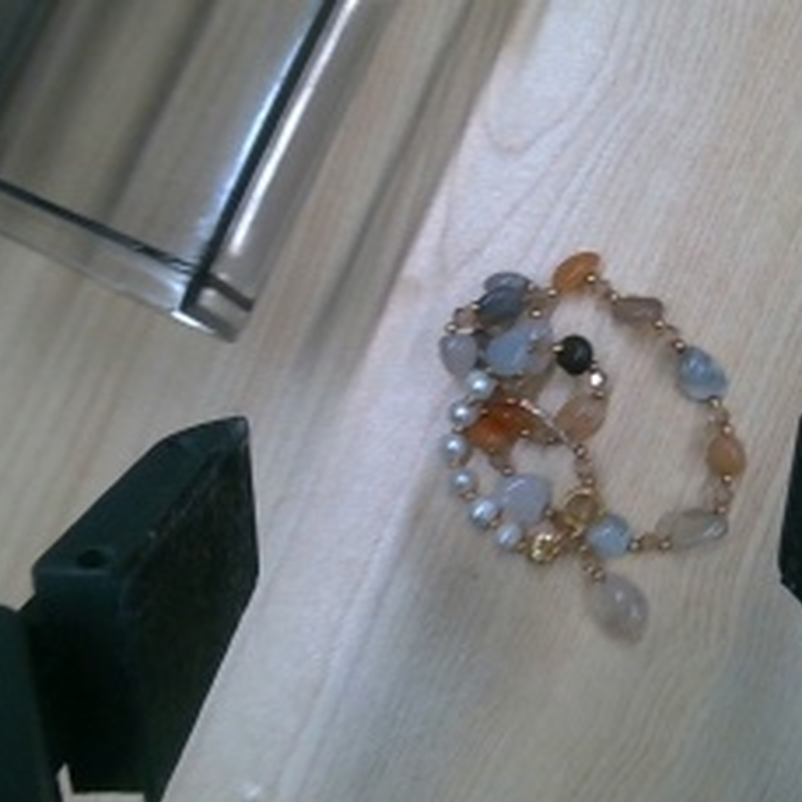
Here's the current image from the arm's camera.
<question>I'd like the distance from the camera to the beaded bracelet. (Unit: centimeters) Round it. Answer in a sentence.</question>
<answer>It's about 14 cm away.</answer>
